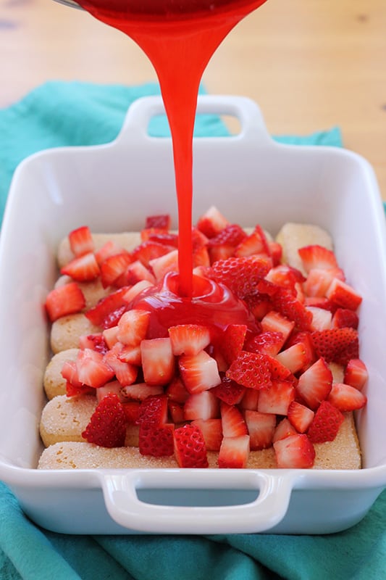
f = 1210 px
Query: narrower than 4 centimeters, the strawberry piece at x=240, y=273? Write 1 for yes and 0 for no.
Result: 1
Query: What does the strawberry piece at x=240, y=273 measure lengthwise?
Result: 0.034 meters
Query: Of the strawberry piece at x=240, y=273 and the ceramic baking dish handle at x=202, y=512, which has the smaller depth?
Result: the ceramic baking dish handle
